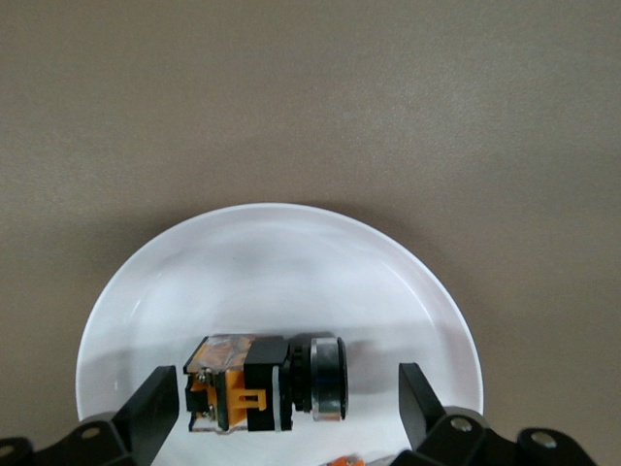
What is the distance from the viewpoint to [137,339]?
0.597 ft

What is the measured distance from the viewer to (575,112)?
164 millimetres

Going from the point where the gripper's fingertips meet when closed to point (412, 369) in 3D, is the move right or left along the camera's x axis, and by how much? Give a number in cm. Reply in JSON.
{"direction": "right", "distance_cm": 4.8}

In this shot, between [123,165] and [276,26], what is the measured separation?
9.5 cm

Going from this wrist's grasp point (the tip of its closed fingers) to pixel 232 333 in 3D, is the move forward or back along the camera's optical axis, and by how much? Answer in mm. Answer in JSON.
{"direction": "forward", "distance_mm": 19}

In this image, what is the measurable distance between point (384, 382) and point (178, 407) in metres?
0.095

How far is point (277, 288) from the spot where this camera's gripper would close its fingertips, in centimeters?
3.7

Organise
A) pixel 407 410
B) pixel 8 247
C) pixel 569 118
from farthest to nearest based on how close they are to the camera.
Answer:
pixel 8 247
pixel 569 118
pixel 407 410

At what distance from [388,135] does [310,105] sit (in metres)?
0.038

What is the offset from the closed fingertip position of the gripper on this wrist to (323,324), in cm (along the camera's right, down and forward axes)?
(1.6, -1.7, 1.6)

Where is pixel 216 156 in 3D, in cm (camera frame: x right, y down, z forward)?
(-4.5, -3.6, 17.5)

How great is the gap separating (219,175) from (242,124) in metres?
0.025

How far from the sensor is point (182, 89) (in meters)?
0.171

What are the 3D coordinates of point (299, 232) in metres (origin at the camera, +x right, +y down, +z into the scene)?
(-0.006, -0.001, 0.169)

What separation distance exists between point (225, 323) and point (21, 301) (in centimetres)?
10.7

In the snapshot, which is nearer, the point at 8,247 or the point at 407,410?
the point at 407,410

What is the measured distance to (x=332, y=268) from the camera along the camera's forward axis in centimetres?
17.3

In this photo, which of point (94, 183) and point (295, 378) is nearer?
point (295, 378)

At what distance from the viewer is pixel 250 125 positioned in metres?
0.172

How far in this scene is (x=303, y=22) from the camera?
6.47 inches

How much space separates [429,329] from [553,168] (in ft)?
0.302

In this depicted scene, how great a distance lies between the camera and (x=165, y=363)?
185 millimetres

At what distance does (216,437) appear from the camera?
19.0cm

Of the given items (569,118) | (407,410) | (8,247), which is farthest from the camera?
(8,247)

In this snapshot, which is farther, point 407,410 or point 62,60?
point 62,60

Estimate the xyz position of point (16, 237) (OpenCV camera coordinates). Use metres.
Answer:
(-0.147, 0.001, 0.185)

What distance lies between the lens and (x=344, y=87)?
168 millimetres
